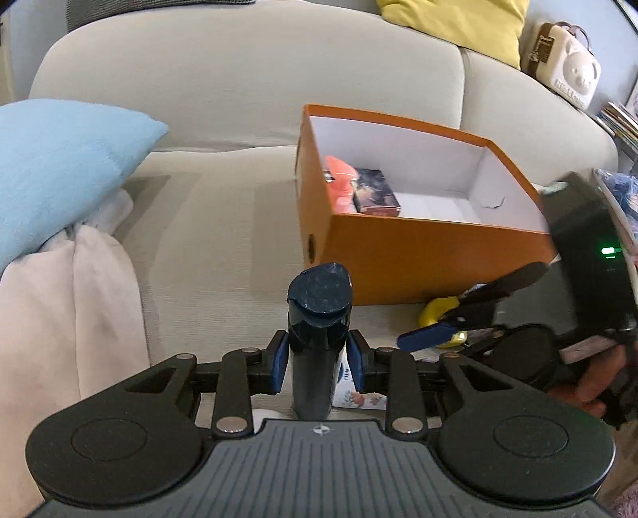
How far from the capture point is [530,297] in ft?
0.571

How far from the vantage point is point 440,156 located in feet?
1.300

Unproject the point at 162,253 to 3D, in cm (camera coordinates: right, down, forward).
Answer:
(-16.7, -0.7, 29.5)

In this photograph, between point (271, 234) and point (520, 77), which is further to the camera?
point (520, 77)

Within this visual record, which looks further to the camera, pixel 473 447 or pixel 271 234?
pixel 271 234

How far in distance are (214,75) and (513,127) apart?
63.8cm

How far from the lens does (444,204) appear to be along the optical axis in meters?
0.430

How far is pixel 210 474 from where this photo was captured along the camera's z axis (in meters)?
0.045

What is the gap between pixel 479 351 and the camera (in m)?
0.161

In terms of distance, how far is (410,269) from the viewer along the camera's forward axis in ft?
0.849

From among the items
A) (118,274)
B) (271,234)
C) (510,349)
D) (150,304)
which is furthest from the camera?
(271,234)

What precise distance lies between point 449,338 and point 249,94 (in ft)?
1.505

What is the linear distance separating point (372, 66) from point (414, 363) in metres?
0.526

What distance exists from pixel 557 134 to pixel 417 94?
0.468 meters

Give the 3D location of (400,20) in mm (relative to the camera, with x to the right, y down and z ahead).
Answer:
(153, -457, 427)

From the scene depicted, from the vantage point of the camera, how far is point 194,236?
317 millimetres

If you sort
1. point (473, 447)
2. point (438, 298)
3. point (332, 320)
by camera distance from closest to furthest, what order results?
1. point (473, 447)
2. point (332, 320)
3. point (438, 298)

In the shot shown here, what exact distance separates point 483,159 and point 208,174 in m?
0.405

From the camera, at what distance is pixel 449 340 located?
0.217 meters

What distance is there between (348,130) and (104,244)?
304 mm

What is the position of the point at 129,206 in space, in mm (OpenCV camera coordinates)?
(-237, -68, 323)

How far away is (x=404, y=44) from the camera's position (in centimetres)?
44.0

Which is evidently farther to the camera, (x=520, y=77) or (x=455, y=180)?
(x=520, y=77)
